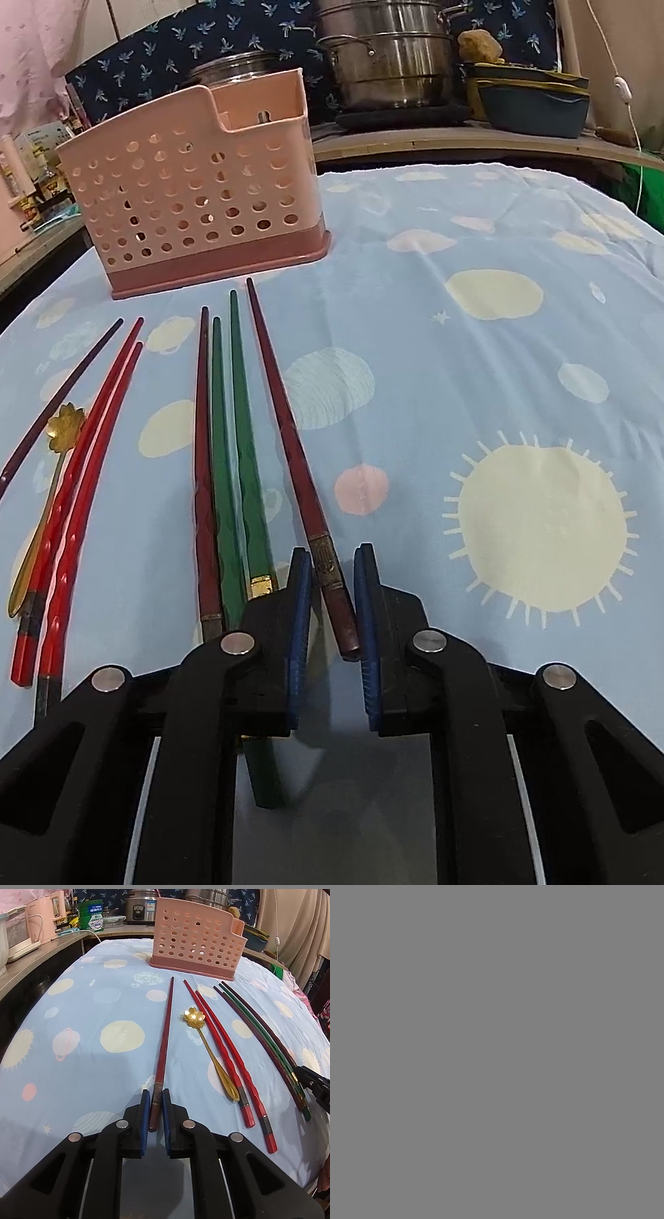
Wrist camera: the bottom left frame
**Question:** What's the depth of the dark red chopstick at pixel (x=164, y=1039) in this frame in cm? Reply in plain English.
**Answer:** Estimated at 16.2 centimeters.

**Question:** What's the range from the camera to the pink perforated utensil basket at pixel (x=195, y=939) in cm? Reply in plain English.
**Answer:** Maybe 22.5 centimeters.

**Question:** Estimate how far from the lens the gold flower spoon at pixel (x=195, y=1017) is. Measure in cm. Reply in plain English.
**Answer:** About 18.3 centimeters from the camera.

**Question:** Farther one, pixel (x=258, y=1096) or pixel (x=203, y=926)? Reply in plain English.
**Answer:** Pixel (x=203, y=926).

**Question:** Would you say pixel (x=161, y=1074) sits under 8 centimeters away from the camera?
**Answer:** Nope

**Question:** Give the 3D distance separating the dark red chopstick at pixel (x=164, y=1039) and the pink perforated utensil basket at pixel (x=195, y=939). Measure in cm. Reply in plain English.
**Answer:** About 21.1 centimeters.

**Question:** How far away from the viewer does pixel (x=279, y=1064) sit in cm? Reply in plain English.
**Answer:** Estimated at 16.0 centimeters.

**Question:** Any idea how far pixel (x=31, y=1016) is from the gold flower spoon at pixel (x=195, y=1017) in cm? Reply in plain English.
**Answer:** ~23.5 centimeters

